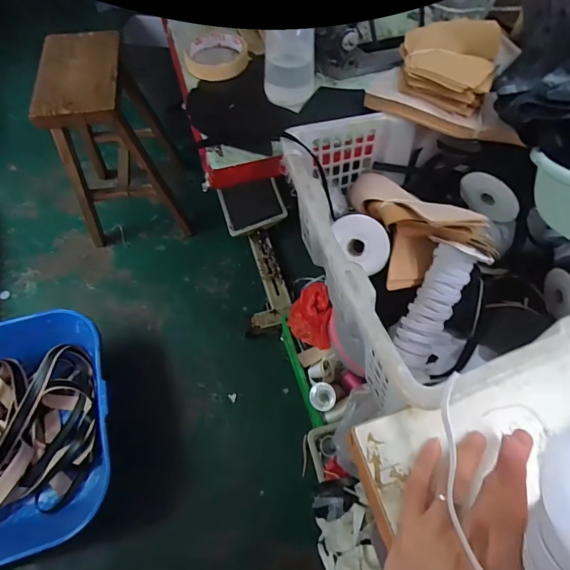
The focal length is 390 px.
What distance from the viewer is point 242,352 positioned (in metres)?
1.11

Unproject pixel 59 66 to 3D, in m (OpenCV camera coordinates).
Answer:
(-0.491, -0.477, 0.843)

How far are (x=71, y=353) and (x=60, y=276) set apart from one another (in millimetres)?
333

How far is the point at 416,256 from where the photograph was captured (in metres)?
0.41

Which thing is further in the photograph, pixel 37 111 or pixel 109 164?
pixel 109 164

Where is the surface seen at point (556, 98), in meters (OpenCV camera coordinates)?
(0.264, -0.182, 0.376)

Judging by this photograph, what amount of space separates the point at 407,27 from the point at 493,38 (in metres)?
0.14

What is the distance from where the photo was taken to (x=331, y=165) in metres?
0.49

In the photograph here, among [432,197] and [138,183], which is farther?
[138,183]

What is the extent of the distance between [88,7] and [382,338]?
1.74m

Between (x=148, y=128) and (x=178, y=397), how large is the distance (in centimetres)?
77.0

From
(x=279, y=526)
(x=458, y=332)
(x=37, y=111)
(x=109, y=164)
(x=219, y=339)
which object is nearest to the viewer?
(x=458, y=332)

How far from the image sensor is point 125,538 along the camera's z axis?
91.9 cm

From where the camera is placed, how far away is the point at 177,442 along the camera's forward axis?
1016mm

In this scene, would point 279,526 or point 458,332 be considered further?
point 279,526

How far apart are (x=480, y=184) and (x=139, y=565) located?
3.414ft

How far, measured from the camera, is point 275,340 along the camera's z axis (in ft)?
3.63

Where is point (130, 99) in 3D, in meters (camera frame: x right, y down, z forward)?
(-0.400, -0.479, 0.997)

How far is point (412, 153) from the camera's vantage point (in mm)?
521

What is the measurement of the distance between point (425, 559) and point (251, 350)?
89.6 centimetres

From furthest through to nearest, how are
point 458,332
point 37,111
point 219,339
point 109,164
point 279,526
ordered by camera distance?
point 109,164
point 219,339
point 279,526
point 37,111
point 458,332

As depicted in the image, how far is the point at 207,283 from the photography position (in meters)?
1.18

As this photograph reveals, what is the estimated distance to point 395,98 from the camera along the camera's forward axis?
0.46 m
